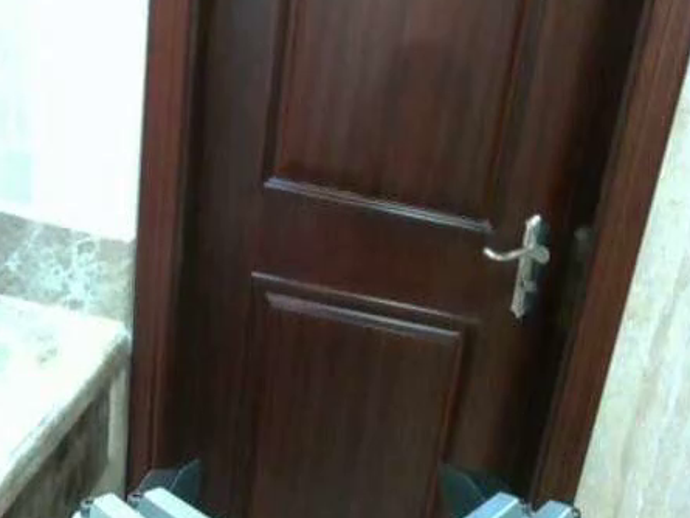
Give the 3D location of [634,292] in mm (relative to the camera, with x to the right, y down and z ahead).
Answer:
(490, 45, 908)

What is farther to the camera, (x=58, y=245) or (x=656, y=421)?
(x=656, y=421)

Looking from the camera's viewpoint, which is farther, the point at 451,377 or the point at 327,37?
the point at 451,377

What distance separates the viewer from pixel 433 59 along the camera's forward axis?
35.97 inches

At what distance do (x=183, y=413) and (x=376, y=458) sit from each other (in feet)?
1.324

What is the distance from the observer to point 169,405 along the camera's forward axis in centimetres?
89.2

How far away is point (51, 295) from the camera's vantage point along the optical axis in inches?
33.72

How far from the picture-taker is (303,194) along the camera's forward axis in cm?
93.7

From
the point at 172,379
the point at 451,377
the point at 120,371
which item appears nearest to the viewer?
the point at 120,371

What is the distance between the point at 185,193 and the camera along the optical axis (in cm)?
85.2

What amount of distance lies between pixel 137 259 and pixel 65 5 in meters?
0.334

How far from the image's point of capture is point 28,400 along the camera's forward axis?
1.970 ft

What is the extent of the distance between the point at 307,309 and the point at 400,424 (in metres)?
0.264

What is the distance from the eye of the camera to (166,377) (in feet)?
2.781

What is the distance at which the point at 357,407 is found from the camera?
101.5 cm

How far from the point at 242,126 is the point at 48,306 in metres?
0.426

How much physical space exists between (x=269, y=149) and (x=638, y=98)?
1.960ft

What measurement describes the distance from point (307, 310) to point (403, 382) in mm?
222

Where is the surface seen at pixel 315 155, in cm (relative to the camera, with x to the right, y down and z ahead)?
(-5.6, -13.9, 92.5)

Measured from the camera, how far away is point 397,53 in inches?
35.69

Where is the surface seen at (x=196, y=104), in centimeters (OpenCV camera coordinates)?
(-25.4, -19.6, 84.8)

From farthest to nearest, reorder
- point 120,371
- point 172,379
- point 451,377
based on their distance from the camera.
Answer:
point 451,377 > point 172,379 > point 120,371

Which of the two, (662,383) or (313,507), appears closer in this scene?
(662,383)
